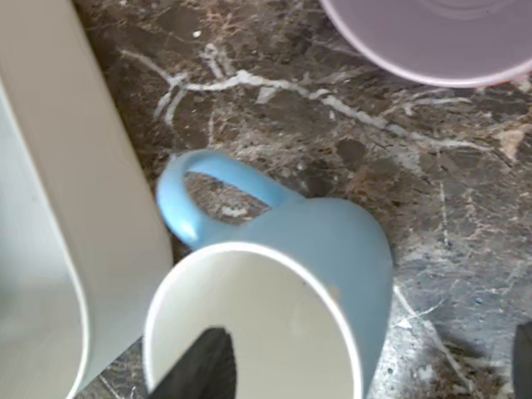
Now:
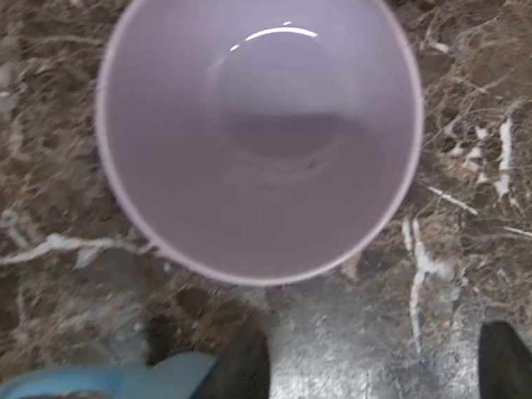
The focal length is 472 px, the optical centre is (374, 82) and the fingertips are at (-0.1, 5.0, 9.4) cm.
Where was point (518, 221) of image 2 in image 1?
out of view
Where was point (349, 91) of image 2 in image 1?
out of view
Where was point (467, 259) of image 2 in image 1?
out of view
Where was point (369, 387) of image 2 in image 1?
[515, 280]
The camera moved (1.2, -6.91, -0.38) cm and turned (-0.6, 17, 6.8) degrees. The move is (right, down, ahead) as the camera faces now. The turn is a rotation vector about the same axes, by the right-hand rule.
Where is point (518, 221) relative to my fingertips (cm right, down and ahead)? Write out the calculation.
Same point in image 1: out of view, so can't triangulate
Depth by eye: about 25.7 cm
Right of the camera: about 7.8 cm
Down from the camera: about 7.1 cm
Offset = (right, down, depth) - fingertips = (7.8, 7.1, 25.7) - (-0.1, 5.0, 9.4) = (7.9, 2.1, 16.3) cm
Between the fingers? no
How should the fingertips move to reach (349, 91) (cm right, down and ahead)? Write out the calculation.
Same point in image 1: out of view, so can't triangulate
Depth by eye: about 21.4 cm
Right of the camera = (x - centre x) * depth / focal length = (349 - 374) * 21.4 / 472 = -1.1 cm
Down from the camera = (y - centre y) * depth / focal length = (91 - 82) * 21.4 / 472 = 0.4 cm
Offset = (right, down, depth) - fingertips = (-1.1, 0.4, 21.4) - (-0.1, 5.0, 9.4) = (-1.0, -4.6, 12.0) cm
Between the fingers? no
